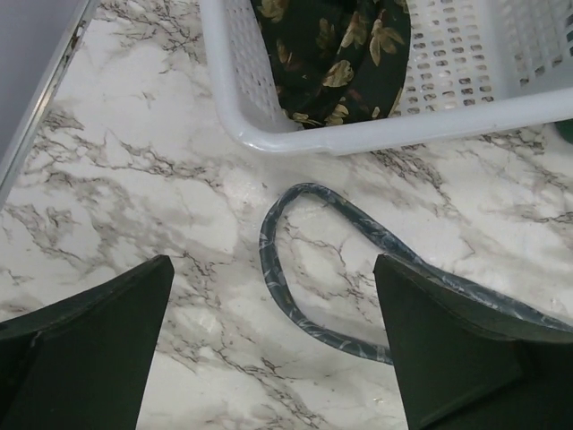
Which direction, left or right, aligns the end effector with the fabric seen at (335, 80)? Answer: Right
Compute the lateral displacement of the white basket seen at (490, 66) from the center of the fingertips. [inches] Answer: Right by 7.1in
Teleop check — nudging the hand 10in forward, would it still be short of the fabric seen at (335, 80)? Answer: Nope
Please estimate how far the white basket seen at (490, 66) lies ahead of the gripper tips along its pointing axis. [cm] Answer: About 21.0cm
